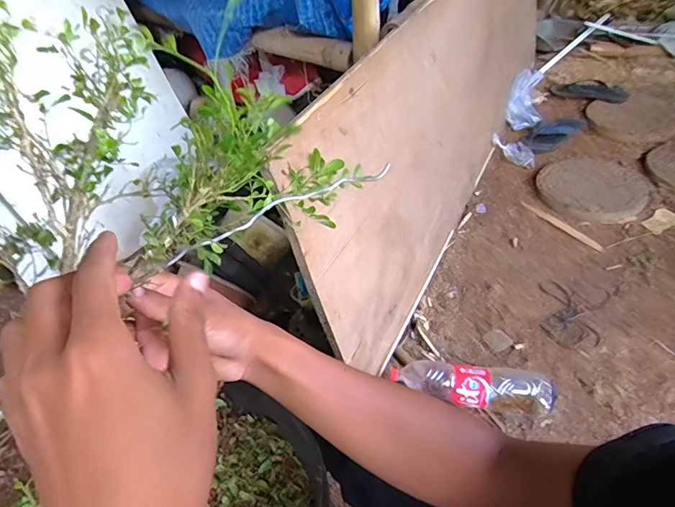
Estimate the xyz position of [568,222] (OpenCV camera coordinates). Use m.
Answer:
(0.642, -0.087, 1.225)

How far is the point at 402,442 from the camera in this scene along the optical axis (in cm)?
37.6

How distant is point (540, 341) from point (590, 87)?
1238 mm

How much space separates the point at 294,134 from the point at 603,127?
4.509 ft

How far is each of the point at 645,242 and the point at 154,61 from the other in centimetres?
144.5

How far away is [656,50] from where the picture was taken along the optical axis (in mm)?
1775

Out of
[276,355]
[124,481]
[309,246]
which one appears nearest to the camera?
[124,481]

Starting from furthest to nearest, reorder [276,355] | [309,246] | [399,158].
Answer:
[399,158] → [309,246] → [276,355]

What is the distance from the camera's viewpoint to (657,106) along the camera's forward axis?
1.55m

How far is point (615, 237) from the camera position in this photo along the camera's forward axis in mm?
1156

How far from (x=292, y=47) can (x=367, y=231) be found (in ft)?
1.85

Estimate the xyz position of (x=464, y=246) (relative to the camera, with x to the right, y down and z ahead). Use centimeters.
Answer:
(35.6, -1.9, 124.0)

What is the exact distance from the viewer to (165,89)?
1363 millimetres

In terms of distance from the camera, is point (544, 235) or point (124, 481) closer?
point (124, 481)

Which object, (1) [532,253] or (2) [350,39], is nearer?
(2) [350,39]

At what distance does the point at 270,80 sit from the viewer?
1481mm

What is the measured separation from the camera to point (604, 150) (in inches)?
56.68

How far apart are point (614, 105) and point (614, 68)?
29.6 cm

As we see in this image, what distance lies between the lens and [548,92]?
1.78 meters

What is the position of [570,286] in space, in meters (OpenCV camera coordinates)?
(0.575, 0.081, 1.090)

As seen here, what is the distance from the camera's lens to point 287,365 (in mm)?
363

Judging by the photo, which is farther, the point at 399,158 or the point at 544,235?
the point at 544,235

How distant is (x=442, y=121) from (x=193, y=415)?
1033 mm
